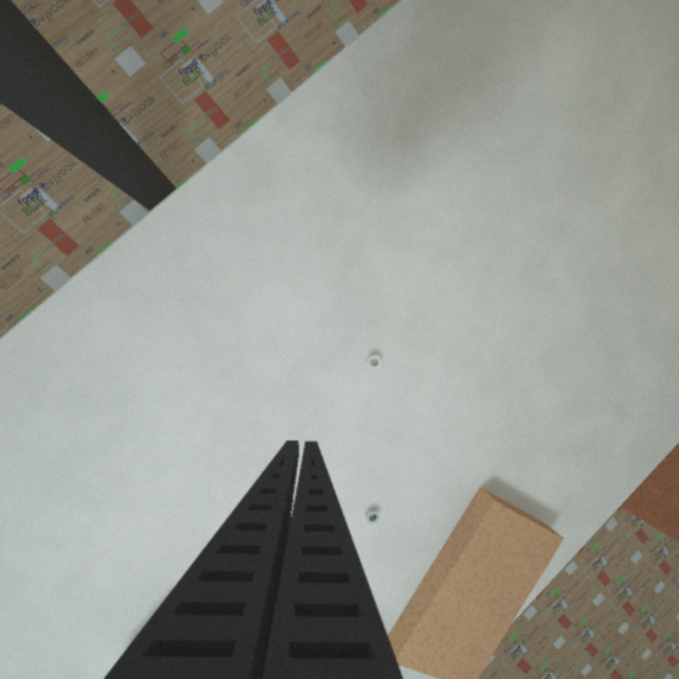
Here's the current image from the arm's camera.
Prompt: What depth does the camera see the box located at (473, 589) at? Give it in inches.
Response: The depth is 12.5 inches.

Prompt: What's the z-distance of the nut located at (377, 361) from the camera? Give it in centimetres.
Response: 28.5 centimetres from the camera.

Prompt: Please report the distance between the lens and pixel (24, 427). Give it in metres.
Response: 0.234 metres.

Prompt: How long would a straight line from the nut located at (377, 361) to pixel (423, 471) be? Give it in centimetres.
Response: The distance is about 13.3 centimetres.

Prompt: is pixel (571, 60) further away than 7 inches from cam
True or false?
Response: True

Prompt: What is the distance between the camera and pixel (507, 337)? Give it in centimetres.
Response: Maybe 31.6 centimetres.

